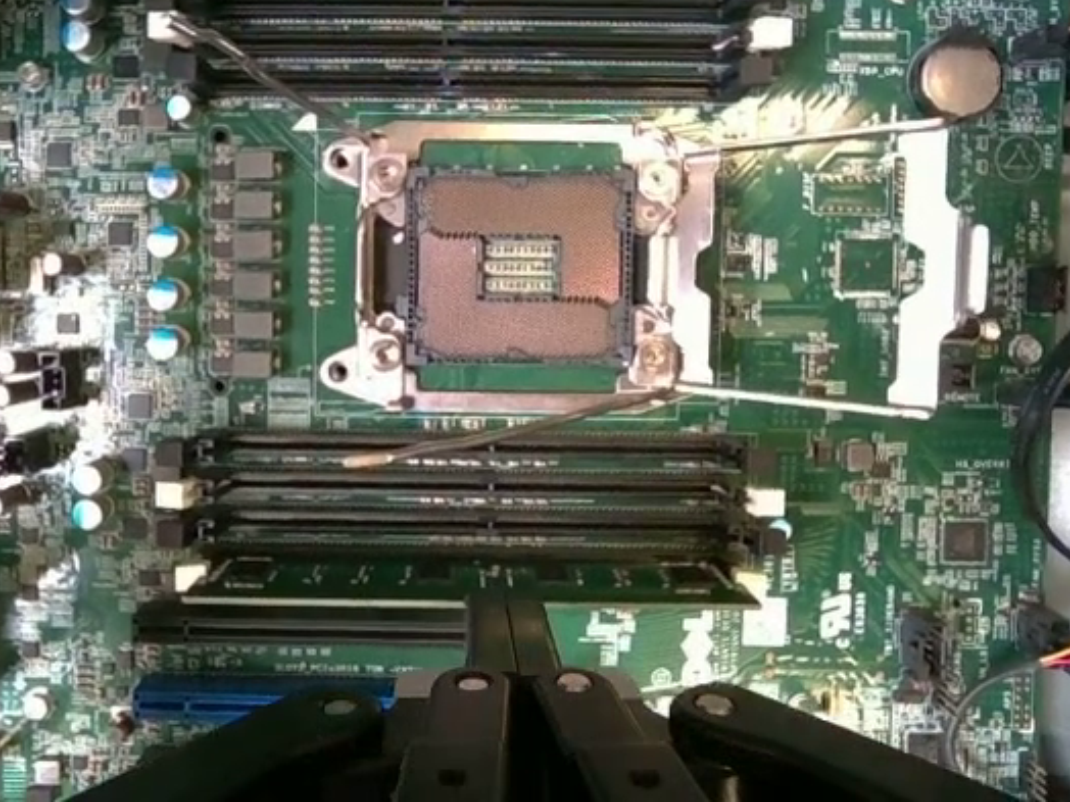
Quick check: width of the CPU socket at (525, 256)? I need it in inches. 3.4in.
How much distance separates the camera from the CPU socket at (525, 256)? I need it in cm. 21.2cm.
